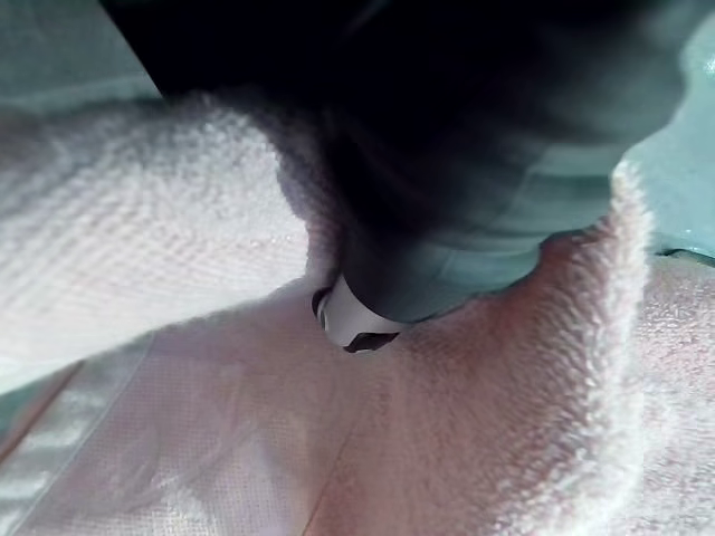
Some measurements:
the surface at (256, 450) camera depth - 0.131 m
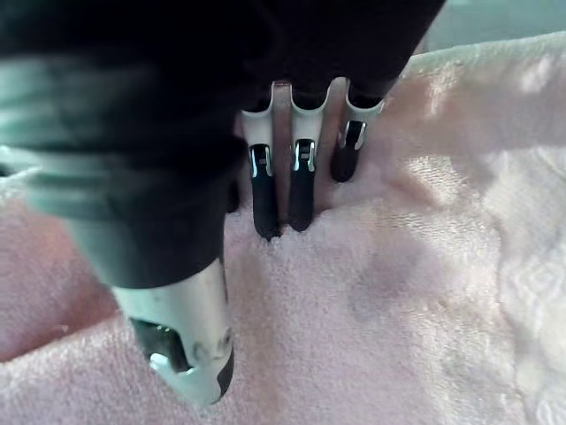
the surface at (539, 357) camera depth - 0.146 m
